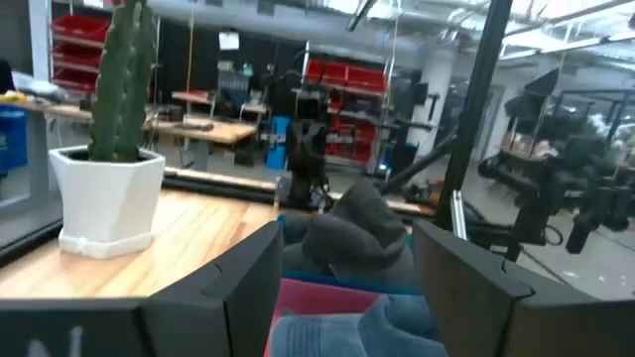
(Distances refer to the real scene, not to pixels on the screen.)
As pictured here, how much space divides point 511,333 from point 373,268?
372mm

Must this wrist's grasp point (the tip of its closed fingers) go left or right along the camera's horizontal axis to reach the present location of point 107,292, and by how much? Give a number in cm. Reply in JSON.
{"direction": "left", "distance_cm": 27.8}

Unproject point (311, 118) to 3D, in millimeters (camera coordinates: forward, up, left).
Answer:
(617, 121, 18)

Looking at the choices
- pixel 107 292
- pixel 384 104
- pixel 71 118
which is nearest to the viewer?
pixel 107 292

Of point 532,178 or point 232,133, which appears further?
point 232,133

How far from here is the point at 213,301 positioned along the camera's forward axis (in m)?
0.056

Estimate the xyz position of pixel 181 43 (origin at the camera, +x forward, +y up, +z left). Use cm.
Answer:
(399.5, 173.3, 174.4)

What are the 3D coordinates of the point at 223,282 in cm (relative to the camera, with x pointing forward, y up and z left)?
(6.4, -2.0, 1.9)

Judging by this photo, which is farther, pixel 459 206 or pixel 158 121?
pixel 158 121

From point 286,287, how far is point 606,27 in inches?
198.96

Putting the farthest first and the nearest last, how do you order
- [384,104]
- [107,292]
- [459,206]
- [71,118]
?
[384,104] → [71,118] → [459,206] → [107,292]

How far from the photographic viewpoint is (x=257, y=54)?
4.132 m

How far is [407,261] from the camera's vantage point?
0.446 metres

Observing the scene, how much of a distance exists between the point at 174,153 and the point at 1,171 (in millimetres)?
1432

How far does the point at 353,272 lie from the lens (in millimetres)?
418

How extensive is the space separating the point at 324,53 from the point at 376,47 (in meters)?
0.676

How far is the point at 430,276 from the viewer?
3.62 inches

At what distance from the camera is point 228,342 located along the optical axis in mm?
60

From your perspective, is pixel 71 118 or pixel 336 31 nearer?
pixel 71 118

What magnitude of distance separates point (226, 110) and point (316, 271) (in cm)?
336.4

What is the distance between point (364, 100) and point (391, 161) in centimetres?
76.8

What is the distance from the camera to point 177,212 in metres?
0.653

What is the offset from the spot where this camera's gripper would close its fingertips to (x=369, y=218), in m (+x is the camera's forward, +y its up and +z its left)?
(0.359, -0.035, -0.062)

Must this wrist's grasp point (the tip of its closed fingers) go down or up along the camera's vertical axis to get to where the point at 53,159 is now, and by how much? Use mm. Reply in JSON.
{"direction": "up", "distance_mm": 50}

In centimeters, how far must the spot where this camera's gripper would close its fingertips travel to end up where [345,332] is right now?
20.2

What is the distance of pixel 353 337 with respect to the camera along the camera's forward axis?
271 millimetres

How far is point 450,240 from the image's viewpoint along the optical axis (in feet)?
0.287
